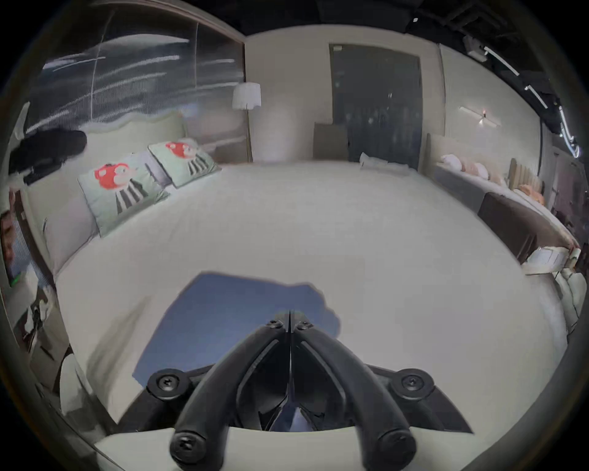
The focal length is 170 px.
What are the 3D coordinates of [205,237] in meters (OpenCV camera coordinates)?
(-0.211, 0.003, 0.381)

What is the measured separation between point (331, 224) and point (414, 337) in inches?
11.62

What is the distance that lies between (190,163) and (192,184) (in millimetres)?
185

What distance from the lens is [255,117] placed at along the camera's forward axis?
7.707 feet

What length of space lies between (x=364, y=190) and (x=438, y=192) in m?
0.438

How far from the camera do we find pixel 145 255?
0.329 meters

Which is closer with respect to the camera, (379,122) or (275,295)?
(275,295)

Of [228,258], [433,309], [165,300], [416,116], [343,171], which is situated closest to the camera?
[433,309]

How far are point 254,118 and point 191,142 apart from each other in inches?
71.62

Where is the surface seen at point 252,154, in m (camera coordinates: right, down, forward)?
(-0.712, -1.390, 2.691)

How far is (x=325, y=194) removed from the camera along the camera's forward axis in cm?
57.4

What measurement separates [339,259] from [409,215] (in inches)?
12.05

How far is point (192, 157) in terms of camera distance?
960 millimetres

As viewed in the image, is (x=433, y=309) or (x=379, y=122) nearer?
(x=433, y=309)

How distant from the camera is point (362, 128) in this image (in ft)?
7.210

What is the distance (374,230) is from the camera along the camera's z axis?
1.236 ft

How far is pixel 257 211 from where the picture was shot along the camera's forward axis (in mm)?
485

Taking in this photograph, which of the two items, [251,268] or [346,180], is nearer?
[251,268]

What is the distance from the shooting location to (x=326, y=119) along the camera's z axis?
2241 mm

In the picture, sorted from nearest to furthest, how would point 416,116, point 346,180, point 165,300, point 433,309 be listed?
point 433,309 → point 165,300 → point 346,180 → point 416,116

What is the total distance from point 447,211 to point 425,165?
2.486 meters

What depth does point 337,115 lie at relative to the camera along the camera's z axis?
85.29 inches

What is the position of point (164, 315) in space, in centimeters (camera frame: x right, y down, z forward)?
(-19.9, 12.1, 20.0)
